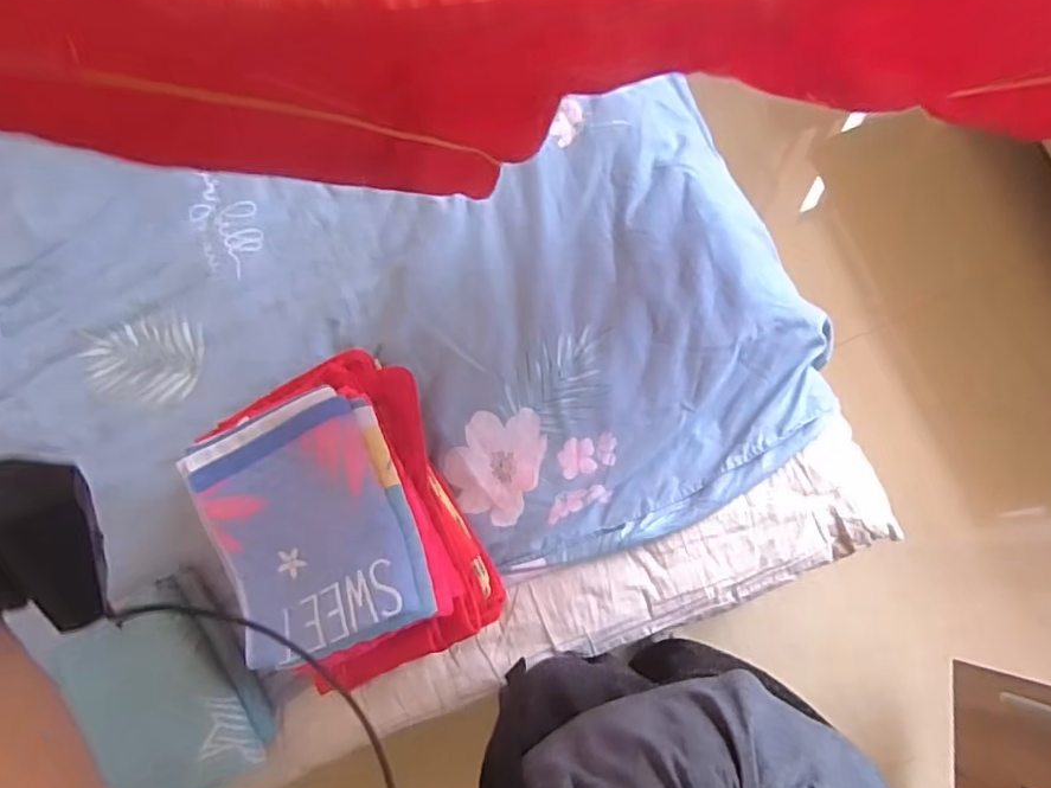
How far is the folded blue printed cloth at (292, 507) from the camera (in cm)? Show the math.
Edges: (263, 412), (357, 645)
Actual span ≈ 27.9 cm
Span in the image = √((357 − 263)² + (645 − 412)²) = 251 px
Focal length ≈ 670 px
Depth = focal length × actual span / span in the image = 670 × 27.9 / 251 = 74.5 cm
